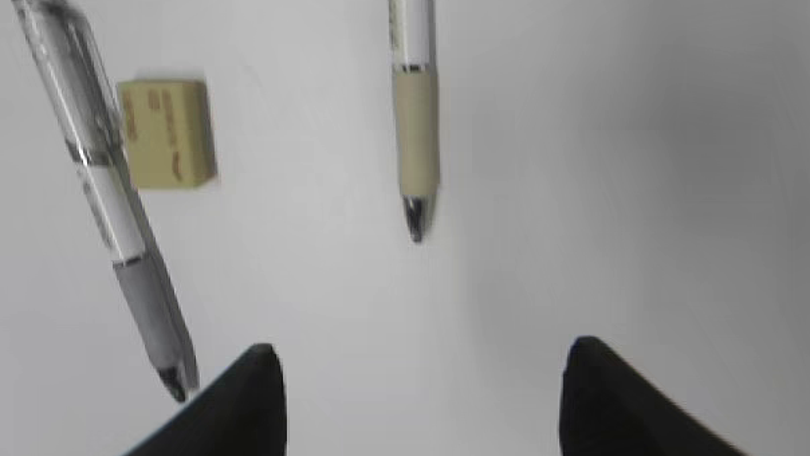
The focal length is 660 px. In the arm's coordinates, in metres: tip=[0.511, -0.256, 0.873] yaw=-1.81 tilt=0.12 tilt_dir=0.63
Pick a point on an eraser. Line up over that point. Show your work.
Eraser: pixel (165, 116)
Where the gripper would land: (448, 231)
Error right in the picture ≈ -0.083 m
Error up in the picture ≈ 0.037 m
Picture right, in the arm's axes = (cos(yaw), sin(yaw)) = (cos(-1.81), sin(-1.81)) = (-0.237, -0.972)
Picture up, in the arm's axes = (-sin(yaw), cos(yaw)) = (0.972, -0.237)
Move = error right * picture right + error up * picture up = -0.083 * (-0.237, -0.972) + 0.037 * (0.972, -0.237) = (0.056, 0.072) m
Target = tip + move = (0.511, -0.256) + (0.056, 0.072) = (0.567, -0.184) m
Distance to move = sqrt(0.056^2 + 0.072^2) = 0.091 m
Already lined up (within 0.02 m)? 0.091 >= 0.02, so no
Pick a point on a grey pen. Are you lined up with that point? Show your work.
Grey pen: pixel (58, 32)
Where the gripper would land: (448, 231)
Error right in the picture ≈ -0.114 m
Error up in the picture ≈ 0.060 m
Picture right, in the arm's axes = (cos(yaw), sin(yaw)) = (cos(-1.81), sin(-1.81)) = (-0.237, -0.972)
Picture up, in the arm's axes = (-sin(yaw), cos(yaw)) = (0.972, -0.237)
Move = error right * picture right + error up * picture up = -0.114 * (-0.237, -0.972) + 0.060 * (0.972, -0.237) = (0.085, 0.097) m
Target = tip + move = (0.511, -0.256) + (0.085, 0.097) = (0.596, -0.159) m
Distance to move = sqrt(0.085^2 + 0.097^2) = 0.129 m
Lined up (within 0.02 m)? 0.129 >= 0.02, so no
